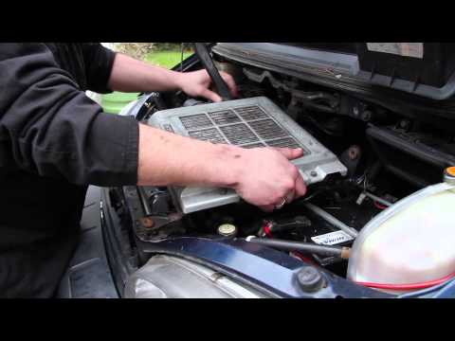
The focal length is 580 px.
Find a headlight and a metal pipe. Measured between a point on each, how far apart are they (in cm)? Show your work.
Headlight: at (183, 281), depth ≈ 95.3 cm
Metal pipe: at (302, 246), depth ≈ 99.7 cm
Gap across the image ≈ 20.7 cm
Depth gap = 99.7 - 95.3 = 4.4 cm
Total distance = sqrt(gap across the image^2 + depth gap^2) = sqrt(20.7^2 + 4.4^2) = 21.2 cm
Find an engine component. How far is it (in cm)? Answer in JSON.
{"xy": [243, 134], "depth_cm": 120.5}
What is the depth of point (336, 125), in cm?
126.0
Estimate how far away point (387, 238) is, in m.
0.878
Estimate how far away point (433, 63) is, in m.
0.930
